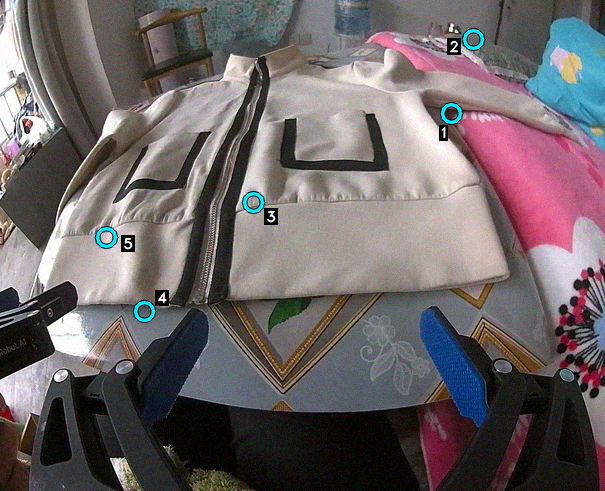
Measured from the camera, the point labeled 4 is 18.1 cm away.
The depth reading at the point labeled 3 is 22.6 cm.
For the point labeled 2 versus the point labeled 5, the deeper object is the point labeled 2.
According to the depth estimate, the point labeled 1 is 31.5 cm from the camera.
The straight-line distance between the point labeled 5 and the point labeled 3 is 16.7 cm.
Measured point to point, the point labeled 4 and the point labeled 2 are 105.7 cm apart.
